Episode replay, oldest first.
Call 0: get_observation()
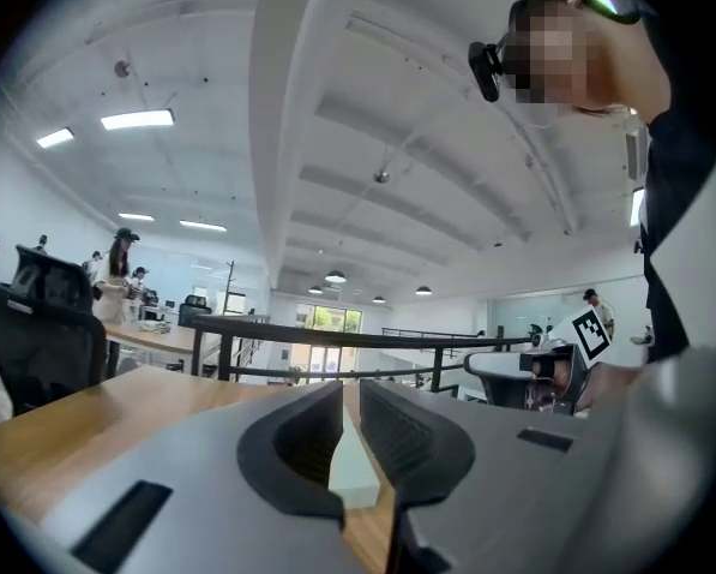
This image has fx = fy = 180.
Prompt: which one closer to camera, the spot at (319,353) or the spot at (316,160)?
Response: The spot at (316,160)

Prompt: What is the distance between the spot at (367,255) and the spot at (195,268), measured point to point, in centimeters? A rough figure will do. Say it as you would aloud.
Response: Five hundred eighty-three centimetres

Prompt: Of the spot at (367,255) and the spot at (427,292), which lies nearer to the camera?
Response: The spot at (427,292)

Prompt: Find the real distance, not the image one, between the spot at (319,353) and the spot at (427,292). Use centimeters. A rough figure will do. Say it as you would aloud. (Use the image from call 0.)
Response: Five hundred fifty-seven centimetres

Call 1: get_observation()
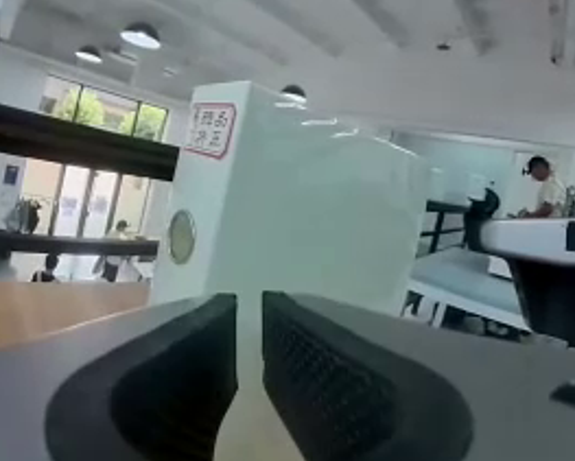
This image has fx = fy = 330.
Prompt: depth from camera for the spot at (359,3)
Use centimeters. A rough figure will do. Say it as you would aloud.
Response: Four hundred fourteen centimetres

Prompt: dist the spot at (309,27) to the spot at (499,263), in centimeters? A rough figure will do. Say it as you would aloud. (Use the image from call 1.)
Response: Five hundred sixty-nine centimetres

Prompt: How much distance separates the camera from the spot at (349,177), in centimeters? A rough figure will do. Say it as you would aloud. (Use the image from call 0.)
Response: Three hundred thirty-four centimetres

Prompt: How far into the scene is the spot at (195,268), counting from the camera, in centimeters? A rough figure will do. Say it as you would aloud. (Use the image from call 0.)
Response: Four hundred thirty-nine centimetres

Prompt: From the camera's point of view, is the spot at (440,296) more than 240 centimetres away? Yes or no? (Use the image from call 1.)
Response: No

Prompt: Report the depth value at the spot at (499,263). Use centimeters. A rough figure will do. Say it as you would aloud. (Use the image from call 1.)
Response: One hundred forty-four centimetres

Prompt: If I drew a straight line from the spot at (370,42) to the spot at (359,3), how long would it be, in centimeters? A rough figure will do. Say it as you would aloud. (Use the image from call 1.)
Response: One hundred seventy-five centimetres

